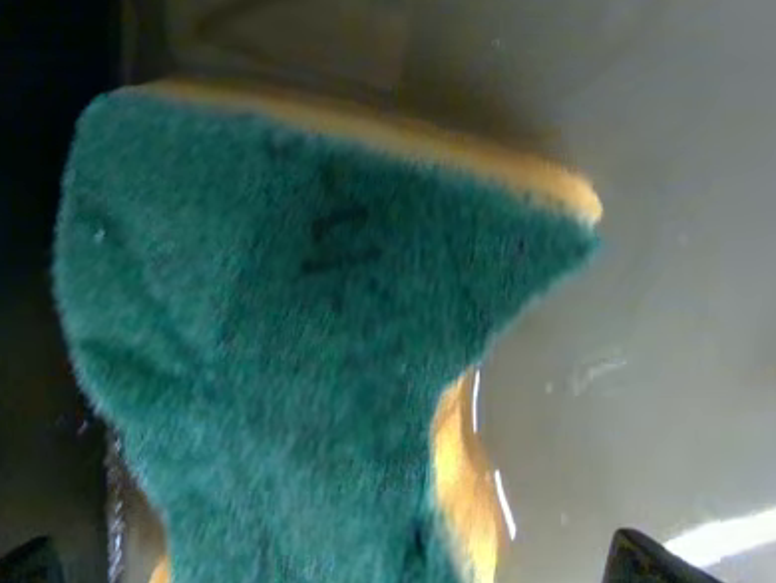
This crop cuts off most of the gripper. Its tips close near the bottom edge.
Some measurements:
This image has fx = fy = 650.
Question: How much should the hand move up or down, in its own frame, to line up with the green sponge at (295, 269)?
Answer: Shift 1.7 in up.

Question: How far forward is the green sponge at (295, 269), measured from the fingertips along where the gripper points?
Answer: The green sponge at (295, 269): 0.5 in.

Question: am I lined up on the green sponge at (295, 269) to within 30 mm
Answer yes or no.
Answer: no

